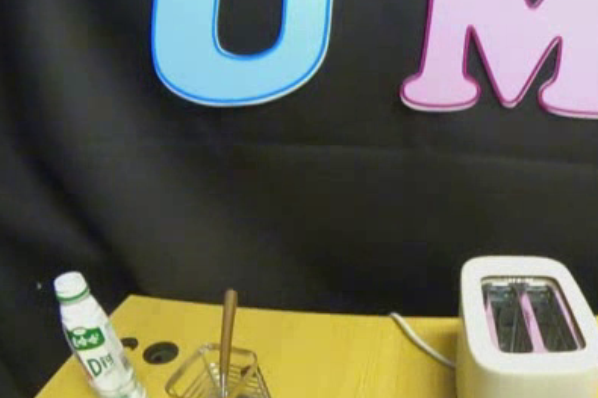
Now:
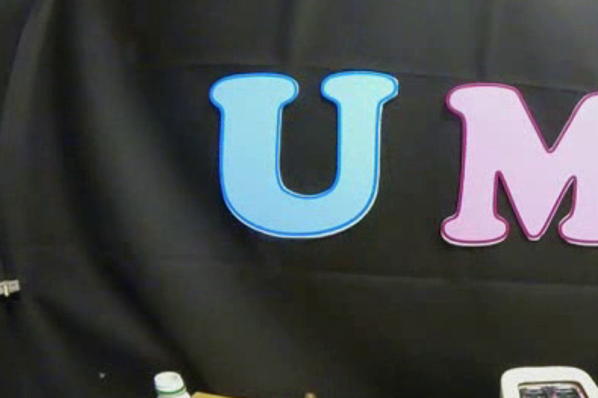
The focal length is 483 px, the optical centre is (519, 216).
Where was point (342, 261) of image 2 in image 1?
[285, 131]
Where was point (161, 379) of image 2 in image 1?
[62, 281]
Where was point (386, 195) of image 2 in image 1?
[338, 53]
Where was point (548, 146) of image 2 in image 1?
[531, 1]
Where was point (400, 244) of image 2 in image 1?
[352, 109]
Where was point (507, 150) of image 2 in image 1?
[483, 4]
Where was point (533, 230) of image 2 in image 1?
[509, 95]
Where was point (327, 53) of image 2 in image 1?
out of view
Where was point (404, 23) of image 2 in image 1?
out of view
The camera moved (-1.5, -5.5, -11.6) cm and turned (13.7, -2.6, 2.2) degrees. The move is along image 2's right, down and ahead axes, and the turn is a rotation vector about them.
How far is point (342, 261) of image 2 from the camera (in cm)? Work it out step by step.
Same point in image 1: (285, 131)
Lens distortion: too large to triangulate
Depth by eye: about 80.6 cm
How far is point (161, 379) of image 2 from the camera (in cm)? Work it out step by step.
Same point in image 1: (62, 281)
Lens distortion: too large to triangulate
Depth by eye: about 43.1 cm
